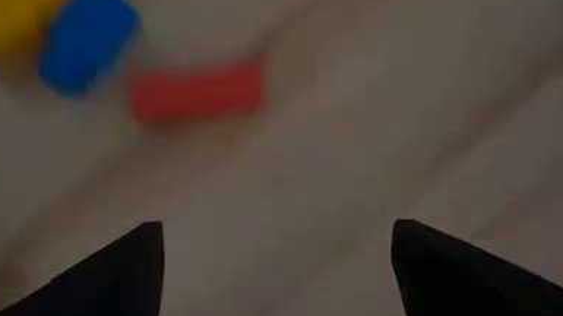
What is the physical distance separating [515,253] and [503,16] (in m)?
0.157

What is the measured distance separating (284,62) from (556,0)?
18.7cm

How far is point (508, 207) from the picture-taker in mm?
328

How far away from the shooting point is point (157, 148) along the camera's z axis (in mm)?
277

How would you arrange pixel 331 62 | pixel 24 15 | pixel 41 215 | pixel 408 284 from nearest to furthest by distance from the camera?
pixel 408 284
pixel 24 15
pixel 41 215
pixel 331 62

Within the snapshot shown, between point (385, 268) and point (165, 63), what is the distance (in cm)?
18.9

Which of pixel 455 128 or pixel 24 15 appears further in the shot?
pixel 455 128

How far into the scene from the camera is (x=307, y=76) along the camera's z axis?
0.960 ft

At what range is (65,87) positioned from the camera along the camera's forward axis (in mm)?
238

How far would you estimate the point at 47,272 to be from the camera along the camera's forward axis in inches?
10.57

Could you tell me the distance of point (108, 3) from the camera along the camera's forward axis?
0.235 m

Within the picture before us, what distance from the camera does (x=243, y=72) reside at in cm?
27.1

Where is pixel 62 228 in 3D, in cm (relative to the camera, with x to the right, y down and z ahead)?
(-12.9, 4.2, 26.8)

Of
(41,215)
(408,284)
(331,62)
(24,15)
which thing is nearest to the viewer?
(408,284)

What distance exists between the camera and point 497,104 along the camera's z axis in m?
0.321

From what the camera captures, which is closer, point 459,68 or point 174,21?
point 174,21

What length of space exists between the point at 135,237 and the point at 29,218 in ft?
0.698

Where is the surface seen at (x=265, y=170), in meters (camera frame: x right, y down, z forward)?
(-0.010, 0.008, 0.291)

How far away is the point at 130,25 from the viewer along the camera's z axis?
0.784 ft

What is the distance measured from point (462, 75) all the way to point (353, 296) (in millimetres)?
158

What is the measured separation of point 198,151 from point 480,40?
19.4 cm

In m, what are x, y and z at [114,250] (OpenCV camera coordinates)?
(-0.030, 0.016, 0.082)
